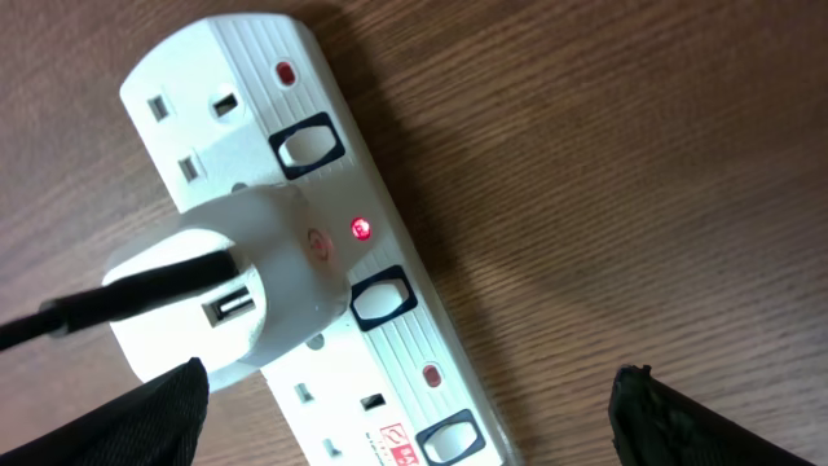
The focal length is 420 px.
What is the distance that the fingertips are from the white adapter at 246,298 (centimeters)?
4.5 centimeters
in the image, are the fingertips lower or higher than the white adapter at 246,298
lower
